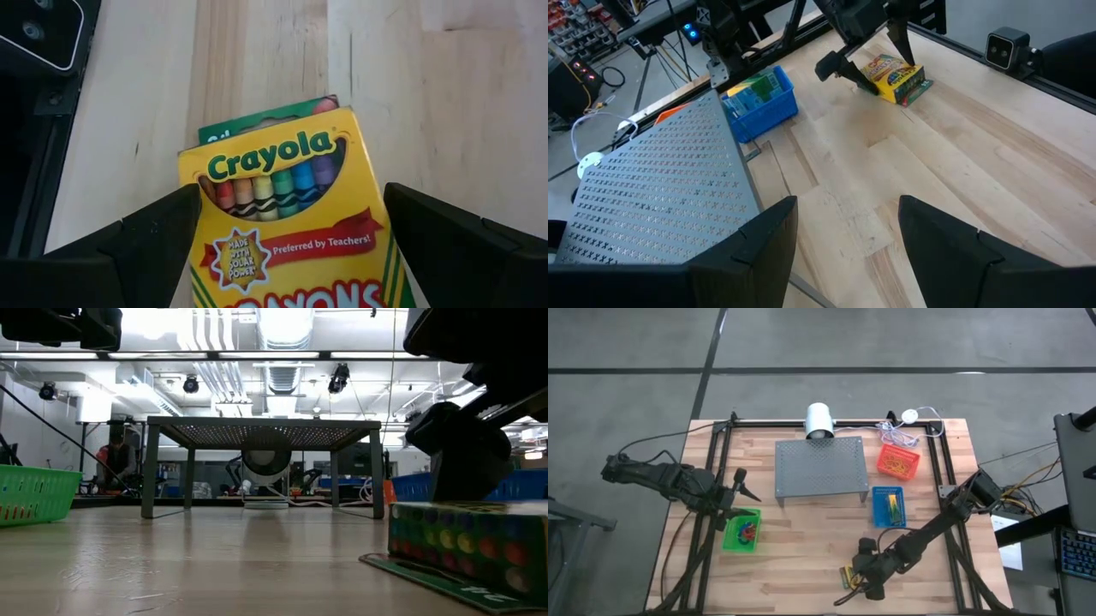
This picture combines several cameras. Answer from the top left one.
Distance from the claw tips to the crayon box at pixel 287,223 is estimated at 1.4 cm.
